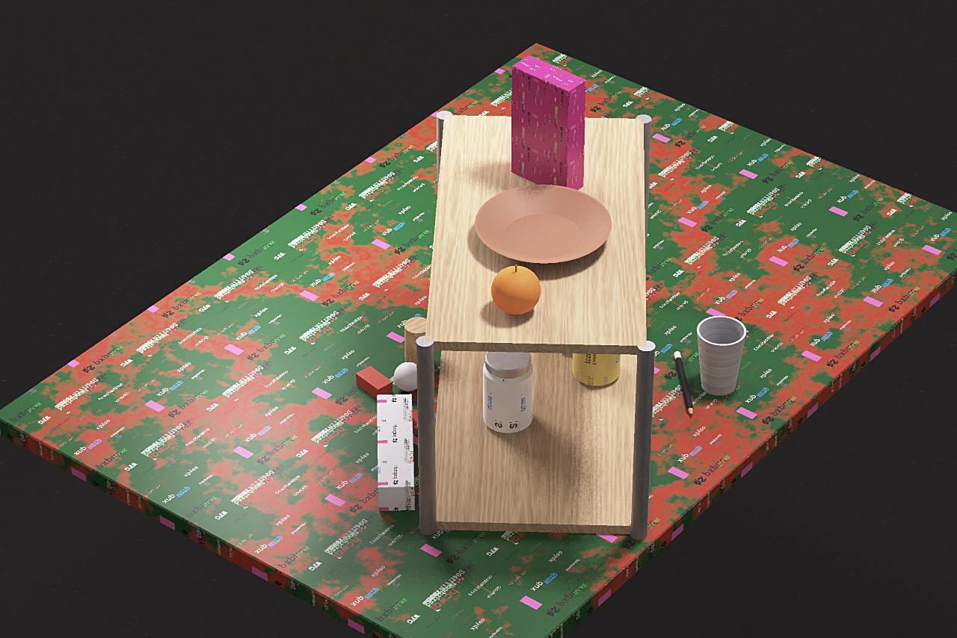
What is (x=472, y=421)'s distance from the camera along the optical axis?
396.7 centimetres

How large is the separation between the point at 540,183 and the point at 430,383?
379 millimetres

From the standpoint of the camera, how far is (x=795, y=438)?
212.93 inches

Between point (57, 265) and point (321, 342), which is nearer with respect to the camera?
point (321, 342)

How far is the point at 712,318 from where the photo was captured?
4019 mm

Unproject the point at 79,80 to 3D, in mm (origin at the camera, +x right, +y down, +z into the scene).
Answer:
(-862, -516, 6393)

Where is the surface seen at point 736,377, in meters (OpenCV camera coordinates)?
(0.350, 0.080, 4.027)

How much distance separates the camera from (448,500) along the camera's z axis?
383.6 cm

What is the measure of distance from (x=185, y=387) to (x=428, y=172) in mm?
618

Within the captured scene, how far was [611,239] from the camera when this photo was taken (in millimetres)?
3801

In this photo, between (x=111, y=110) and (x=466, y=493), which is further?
(x=111, y=110)

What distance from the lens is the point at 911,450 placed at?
17.646 ft

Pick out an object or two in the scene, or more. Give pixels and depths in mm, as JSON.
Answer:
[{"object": "jar", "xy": [508, 391], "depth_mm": 3896}, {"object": "cup", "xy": [720, 353], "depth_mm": 3980}]

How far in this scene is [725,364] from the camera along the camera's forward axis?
399.3 centimetres

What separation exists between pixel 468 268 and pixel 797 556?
158.1 cm

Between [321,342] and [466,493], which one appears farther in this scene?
[321,342]

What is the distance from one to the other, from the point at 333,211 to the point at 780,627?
3.837 feet

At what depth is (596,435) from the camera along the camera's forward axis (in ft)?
12.934
